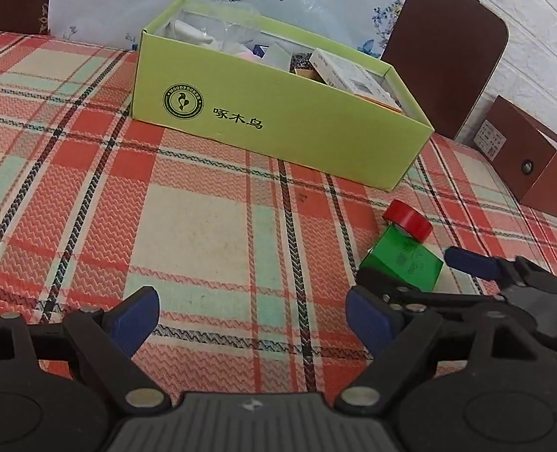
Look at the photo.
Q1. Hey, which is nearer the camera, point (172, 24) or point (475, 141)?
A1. point (172, 24)

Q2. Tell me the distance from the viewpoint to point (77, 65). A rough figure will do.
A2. 34 centimetres

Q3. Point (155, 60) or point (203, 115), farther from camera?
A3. point (203, 115)

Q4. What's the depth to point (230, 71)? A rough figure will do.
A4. 28 centimetres

